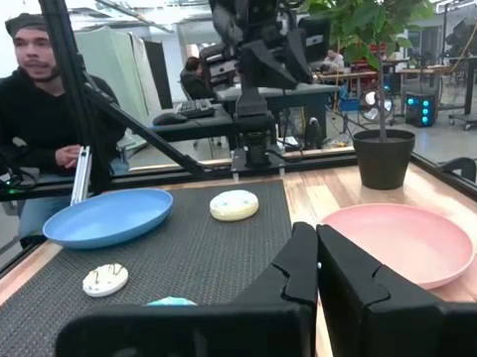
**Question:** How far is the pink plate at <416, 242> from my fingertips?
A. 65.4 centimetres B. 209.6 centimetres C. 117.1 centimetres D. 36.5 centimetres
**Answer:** D

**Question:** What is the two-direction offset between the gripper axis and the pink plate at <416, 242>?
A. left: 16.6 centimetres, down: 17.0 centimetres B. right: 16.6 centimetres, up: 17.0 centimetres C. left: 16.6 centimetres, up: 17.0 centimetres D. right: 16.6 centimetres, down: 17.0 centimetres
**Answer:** D

